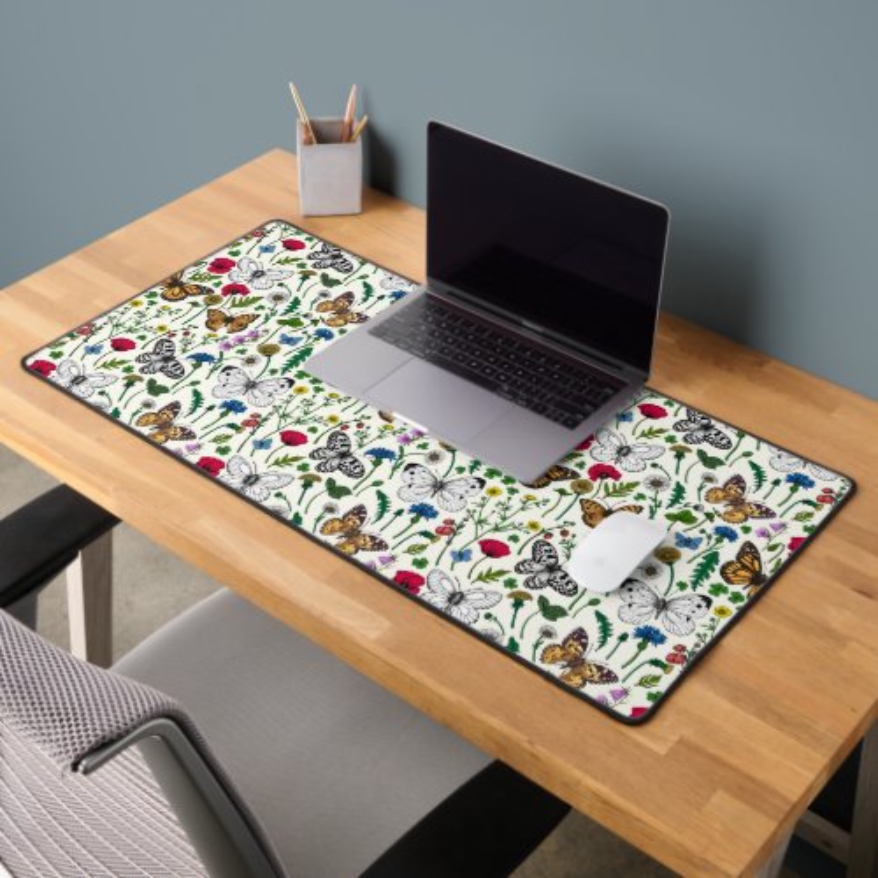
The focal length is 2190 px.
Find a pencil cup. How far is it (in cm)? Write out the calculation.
Pixel: (329, 171)
Edges: (322, 120), (334, 213)
Apparent size = √((334 - 322)² + (213 - 120)²) = 94 px
True size ≈ 10.5 cm
Distance = focal length · true size / apparent size = 2190 · 10.5 / 94 = 244.6 cm
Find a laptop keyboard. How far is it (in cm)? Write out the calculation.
Pixel: (497, 360)
Edges: (390, 316), (603, 403)
Apparent size = √((603 - 390)² + (403 - 316)²) = 230 px
True size ≈ 23.6 cm
Distance = focal length · true size / apparent size = 2190 · 23.6 / 230 = 224.7 cm
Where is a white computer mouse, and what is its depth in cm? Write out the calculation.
Pixel: (613, 550)
Edges: (575, 578), (659, 522)
Apparent size = √((659 - 575)² + (578 - 522)²) = 101 px
True size ≈ 9.4 cm
Distance = focal length · true size / apparent size = 2190 · 9.4 / 101 = 203.8 cm
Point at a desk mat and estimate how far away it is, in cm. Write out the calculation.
Pixel: (438, 494)
Edges: (86, 325), (754, 599)
Apparent size = √((754 - 86)² + (599 - 325)²) = 722 px
True size ≈ 70.2 cm
Distance = focal length · true size / apparent size = 2190 · 70.2 / 722 = 212.9 cm
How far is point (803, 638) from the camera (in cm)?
198.9
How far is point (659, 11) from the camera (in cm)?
217.4
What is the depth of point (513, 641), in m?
1.973
